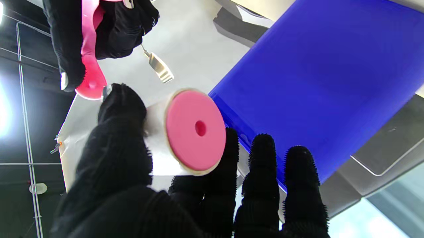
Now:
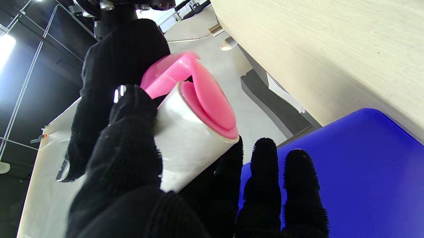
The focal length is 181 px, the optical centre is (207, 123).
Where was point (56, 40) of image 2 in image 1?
[32, 59]
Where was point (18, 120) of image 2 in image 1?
[33, 144]
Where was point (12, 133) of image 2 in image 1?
[34, 156]
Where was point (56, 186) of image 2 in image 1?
hidden
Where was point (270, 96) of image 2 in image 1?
[246, 27]
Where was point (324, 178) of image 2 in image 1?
[288, 57]
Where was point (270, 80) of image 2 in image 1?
[242, 12]
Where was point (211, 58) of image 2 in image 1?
[179, 11]
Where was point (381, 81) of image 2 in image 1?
out of view
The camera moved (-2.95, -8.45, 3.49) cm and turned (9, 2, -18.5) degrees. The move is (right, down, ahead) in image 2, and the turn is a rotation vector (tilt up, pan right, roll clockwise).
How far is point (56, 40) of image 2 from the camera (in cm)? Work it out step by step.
Match in image 1: (32, 59)
Lens distortion: small
Without the rotation = (32, 59) rotated by (-9, -2, 18.5) degrees = (56, 37)
Shift in y = 37 - 40 = -3 px, too small to triangulate
Depth ≈ 368.1 cm
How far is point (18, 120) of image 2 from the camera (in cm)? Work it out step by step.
Match in image 1: (33, 144)
Lens distortion: small
Without the rotation = (33, 144) rotated by (-9, -2, 18.5) degrees = (17, 114)
Shift in y = 114 - 120 = -6 px, too small to triangulate
Depth ≈ 231.9 cm
